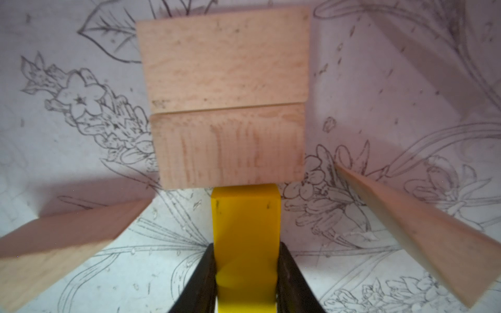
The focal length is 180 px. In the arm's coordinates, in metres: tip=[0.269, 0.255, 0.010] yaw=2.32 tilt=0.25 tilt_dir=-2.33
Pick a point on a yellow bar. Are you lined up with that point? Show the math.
Yellow bar: pixel (245, 216)
Where the gripper would land: (247, 253)
Gap right in the image ≈ -0.001 m
Gap up in the image ≈ 0.028 m
Image right, in the arm's axes = (cos(yaw), sin(yaw)) = (cos(2.32), sin(2.32)) = (-0.681, 0.732)
Image up, in the arm's axes = (-sin(yaw), cos(yaw)) = (-0.732, -0.681)
Move = gap right × image right + gap up × image up = -0.001 × (-0.681, 0.732) + 0.028 × (-0.732, -0.681) = (-0.020, -0.020) m
Goal = tip + move = (0.269, 0.255) + (-0.020, -0.020) = (0.249, 0.235) m
Length of the move = √((-0.020)² + (-0.020)²) = 0.028 m
Lined up (within 0.02 m)? 0.028 ≥ 0.02, so no
